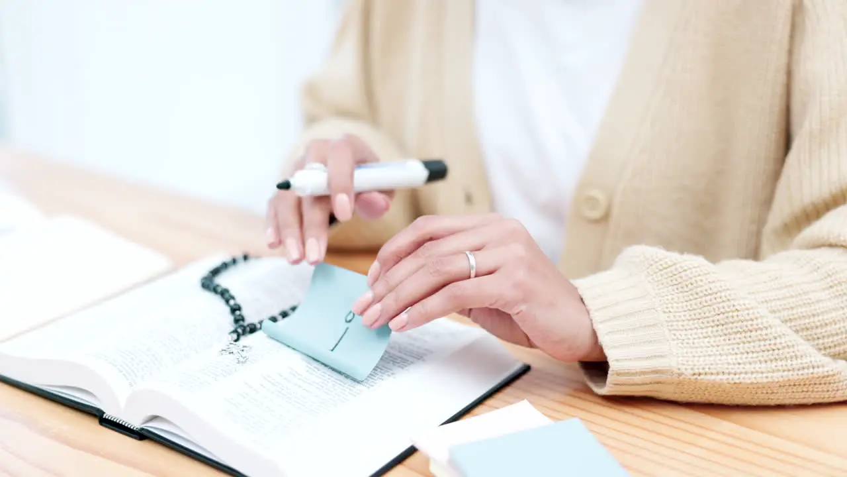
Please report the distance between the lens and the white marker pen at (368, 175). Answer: 0.840 metres.
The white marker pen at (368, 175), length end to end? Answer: 0.122 metres.
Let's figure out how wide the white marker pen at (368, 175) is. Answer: 0.018 metres.
